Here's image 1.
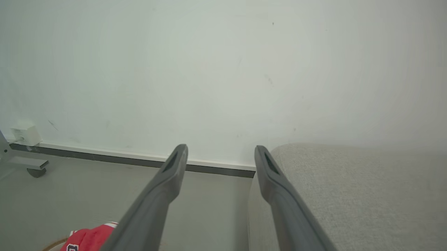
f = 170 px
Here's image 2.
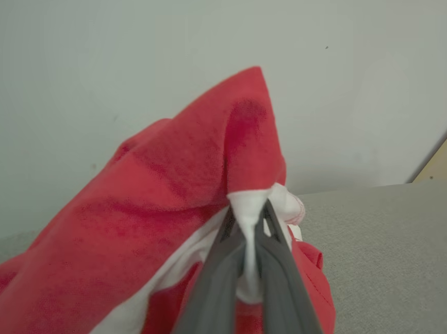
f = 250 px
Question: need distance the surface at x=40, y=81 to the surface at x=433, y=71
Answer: about 30.0 inches

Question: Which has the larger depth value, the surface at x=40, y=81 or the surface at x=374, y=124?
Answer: the surface at x=374, y=124

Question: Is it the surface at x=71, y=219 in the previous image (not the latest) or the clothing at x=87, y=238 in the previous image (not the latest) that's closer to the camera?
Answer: the clothing at x=87, y=238 in the previous image (not the latest)

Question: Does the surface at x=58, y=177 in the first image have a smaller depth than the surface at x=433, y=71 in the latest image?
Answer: no

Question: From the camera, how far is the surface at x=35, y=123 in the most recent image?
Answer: about 15.0 inches

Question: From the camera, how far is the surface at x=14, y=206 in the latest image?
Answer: about 17.4 inches

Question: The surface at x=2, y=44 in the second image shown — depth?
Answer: about 12.5 inches

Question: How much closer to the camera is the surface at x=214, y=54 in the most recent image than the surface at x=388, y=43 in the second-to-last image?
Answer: 2.5 inches

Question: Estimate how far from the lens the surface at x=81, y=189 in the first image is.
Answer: about 25.8 inches

